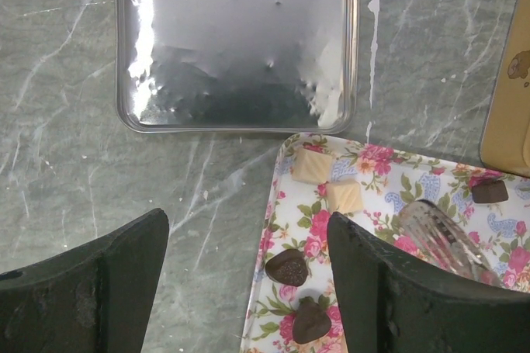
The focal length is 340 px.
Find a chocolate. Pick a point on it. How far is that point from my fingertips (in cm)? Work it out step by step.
Where the fingertips would meet: at (246, 216), depth ~ 14.9 cm
Chocolate: at (289, 268), depth ~ 26.8 cm
Ahead = object depth - fingertip depth = 26.8 - 14.9 = 11.9 cm
Right of the fingertips ~ 3.0 cm
Down from the fingertips ~ 5.6 cm
Distance = sqrt(ahead**2 + right**2 + down**2) = sqrt(11.9**2 + 3.0**2 + 5.6**2) = 13.5 cm
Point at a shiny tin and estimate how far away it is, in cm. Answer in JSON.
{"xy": [234, 58], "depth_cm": 26.4}
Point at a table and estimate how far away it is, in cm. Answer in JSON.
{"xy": [25, 143], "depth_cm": 24.6}
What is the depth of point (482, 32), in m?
0.30
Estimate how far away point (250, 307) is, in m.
0.28
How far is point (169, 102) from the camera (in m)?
0.26
